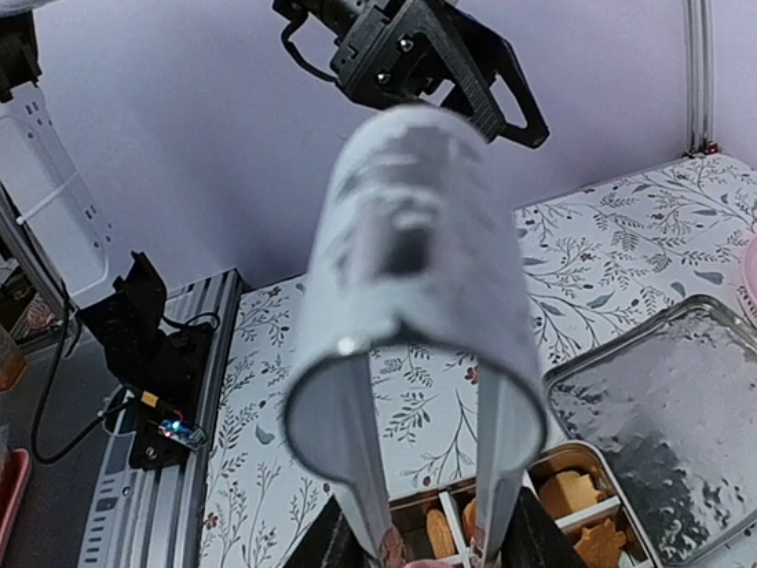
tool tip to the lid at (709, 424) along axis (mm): 144
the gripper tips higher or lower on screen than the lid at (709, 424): lower
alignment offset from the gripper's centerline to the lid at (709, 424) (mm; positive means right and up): 203, -133
